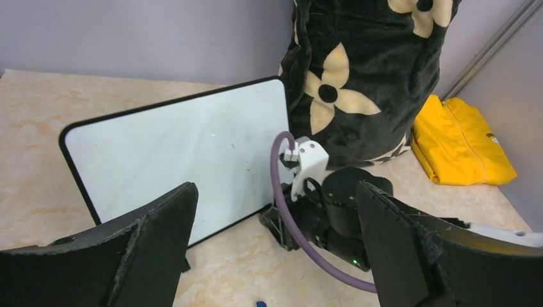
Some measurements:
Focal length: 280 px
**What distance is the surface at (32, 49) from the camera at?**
54.3 centimeters.

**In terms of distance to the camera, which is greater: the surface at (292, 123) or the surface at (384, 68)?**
The surface at (292, 123).

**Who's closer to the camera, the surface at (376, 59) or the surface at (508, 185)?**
The surface at (376, 59).

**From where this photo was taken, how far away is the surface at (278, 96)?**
42.3 centimeters.

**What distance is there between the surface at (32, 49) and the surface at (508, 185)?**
115.3 centimeters.

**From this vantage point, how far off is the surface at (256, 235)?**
46.2 centimeters.

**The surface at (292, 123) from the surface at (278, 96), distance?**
10.3 centimeters.

